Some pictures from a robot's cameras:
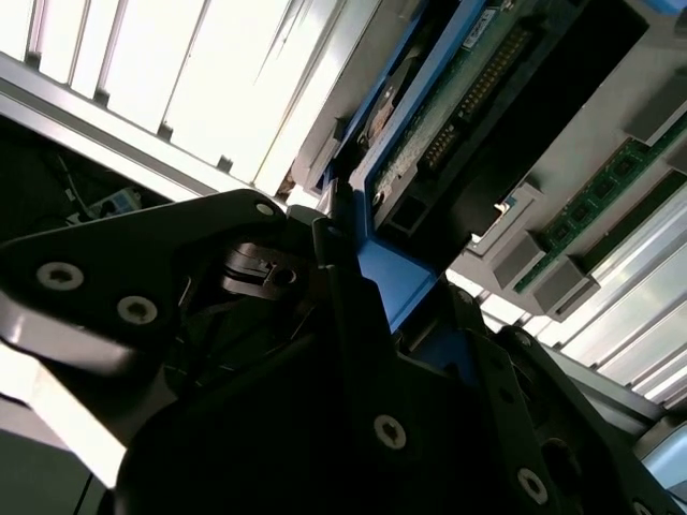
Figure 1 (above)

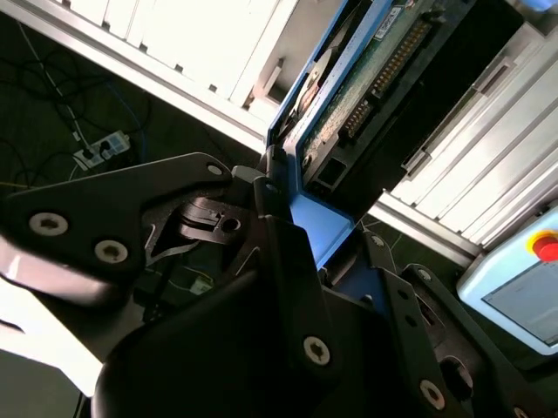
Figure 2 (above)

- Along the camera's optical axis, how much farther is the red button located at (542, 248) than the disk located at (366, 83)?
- 11.0 in
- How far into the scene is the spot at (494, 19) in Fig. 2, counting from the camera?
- 3.7 in
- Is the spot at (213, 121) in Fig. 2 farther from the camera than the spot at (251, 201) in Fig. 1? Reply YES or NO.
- YES
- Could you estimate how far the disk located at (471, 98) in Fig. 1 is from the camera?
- 4.0 in
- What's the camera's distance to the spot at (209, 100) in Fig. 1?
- 9.8 in
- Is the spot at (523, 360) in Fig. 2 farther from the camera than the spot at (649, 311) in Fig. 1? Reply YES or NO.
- YES
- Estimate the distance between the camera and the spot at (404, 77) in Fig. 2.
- 4.2 in
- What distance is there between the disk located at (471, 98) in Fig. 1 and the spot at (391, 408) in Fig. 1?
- 2.9 in
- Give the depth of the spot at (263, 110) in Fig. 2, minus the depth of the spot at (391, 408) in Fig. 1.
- 12.4 in
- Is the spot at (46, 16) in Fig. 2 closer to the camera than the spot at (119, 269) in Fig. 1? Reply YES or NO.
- NO
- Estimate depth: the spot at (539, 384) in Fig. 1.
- 4.3 in
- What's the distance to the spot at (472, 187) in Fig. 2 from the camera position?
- 16.5 in
